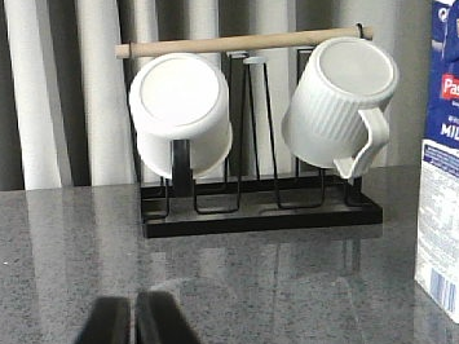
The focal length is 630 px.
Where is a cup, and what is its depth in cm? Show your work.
Location: (335, 128)
Edge pixels: (319, 166), (372, 43)
Span in pixels = sqrt((372 - 319)**2 + (166 - 43)**2) = 134 px
Physical span ~ 12.0 cm
Distance = focal length * physical span / span in pixels = 630 * 12.0 / 134 = 56.4 cm
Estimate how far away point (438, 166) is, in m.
0.430
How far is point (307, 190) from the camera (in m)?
0.689
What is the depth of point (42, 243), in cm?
60.5
